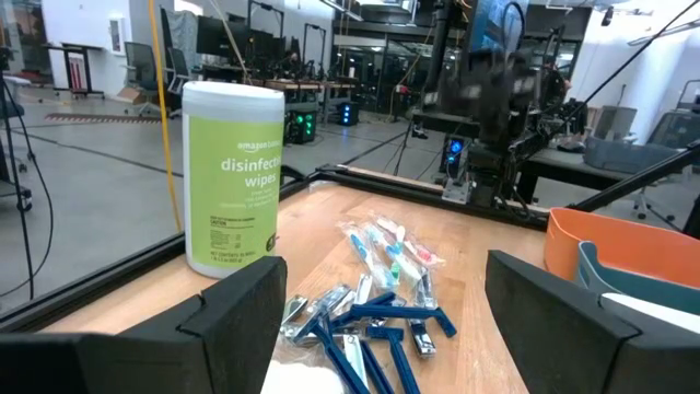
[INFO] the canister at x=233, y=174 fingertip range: 29.2cm
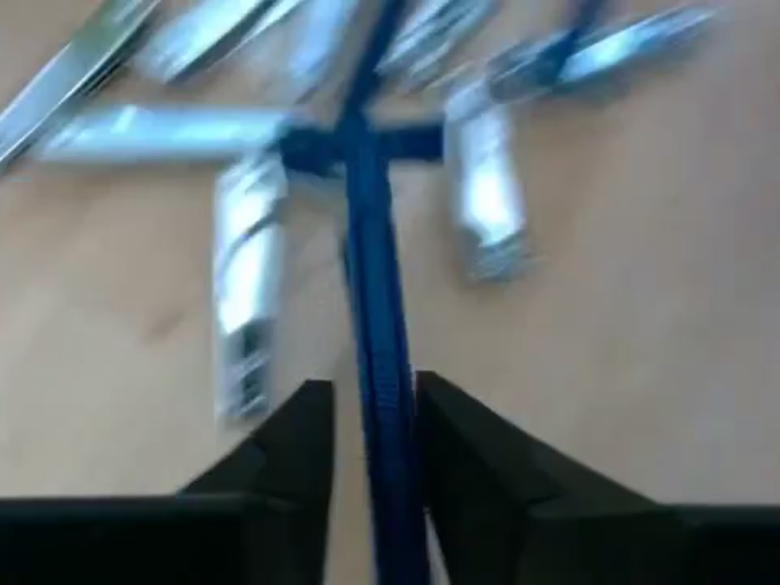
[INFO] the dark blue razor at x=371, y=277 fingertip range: 2.4cm
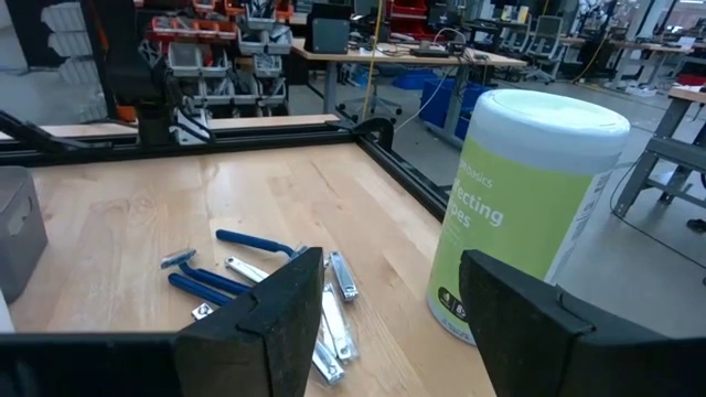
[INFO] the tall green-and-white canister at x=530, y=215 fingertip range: 18.1cm
